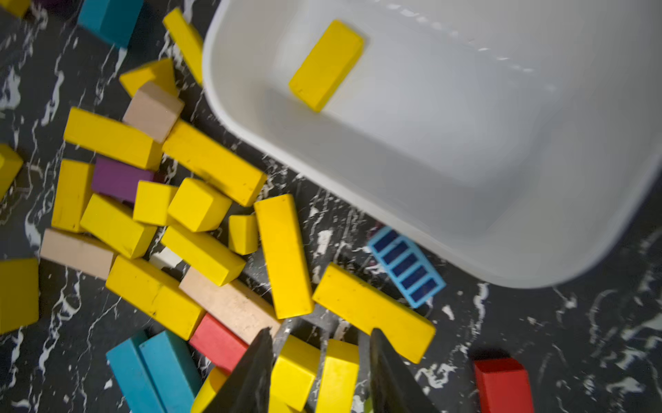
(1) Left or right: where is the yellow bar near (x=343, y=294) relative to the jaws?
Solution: Going by the photo, right.
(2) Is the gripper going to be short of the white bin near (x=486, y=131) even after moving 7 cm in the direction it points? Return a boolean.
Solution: True
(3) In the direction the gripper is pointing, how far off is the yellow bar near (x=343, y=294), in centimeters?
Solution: 7.1 cm from the fingertips.
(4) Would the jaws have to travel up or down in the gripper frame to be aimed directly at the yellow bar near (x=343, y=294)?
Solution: Shift down.
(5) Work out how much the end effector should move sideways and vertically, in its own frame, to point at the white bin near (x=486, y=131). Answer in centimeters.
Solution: It's 12.6 cm right and 5.8 cm up.
